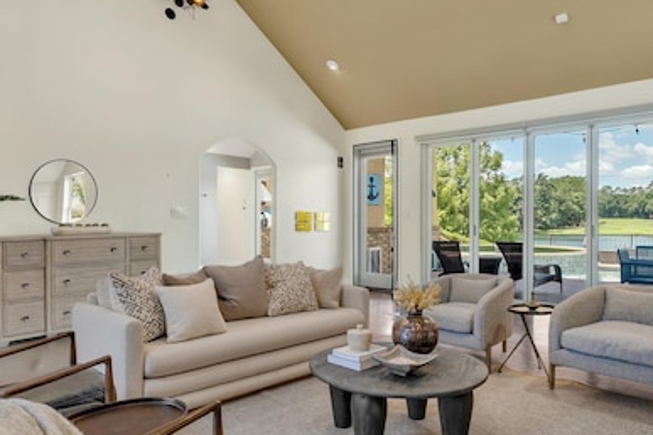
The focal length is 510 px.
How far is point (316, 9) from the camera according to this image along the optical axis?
6.76m

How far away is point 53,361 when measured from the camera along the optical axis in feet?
14.9

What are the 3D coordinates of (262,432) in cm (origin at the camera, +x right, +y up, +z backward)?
(-35, -121, -289)

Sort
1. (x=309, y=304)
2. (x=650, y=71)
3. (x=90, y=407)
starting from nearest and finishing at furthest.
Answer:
(x=90, y=407) < (x=309, y=304) < (x=650, y=71)

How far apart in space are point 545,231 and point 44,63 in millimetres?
6248

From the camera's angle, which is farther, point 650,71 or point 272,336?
point 650,71

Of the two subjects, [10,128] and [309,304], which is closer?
[309,304]

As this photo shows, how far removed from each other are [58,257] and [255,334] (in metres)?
2.91

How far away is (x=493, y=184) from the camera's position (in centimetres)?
713

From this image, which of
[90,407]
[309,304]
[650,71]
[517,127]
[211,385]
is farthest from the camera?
[517,127]

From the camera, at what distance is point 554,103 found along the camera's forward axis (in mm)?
6381

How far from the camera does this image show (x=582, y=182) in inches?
244

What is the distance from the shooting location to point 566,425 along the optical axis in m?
2.80

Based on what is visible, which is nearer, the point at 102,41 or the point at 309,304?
the point at 309,304

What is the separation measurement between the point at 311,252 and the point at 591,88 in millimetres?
4810

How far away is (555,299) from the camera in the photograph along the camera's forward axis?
642 cm

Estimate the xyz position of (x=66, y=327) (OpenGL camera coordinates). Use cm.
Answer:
(-258, -112, -541)

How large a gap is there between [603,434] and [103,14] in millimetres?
6454

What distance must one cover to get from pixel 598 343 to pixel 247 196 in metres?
7.82

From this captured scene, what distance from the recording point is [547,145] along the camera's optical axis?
6.53 metres

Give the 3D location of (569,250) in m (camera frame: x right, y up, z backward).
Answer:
(3.17, -0.43, -6.30)

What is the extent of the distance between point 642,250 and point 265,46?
5.89 metres

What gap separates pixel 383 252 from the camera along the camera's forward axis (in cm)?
880
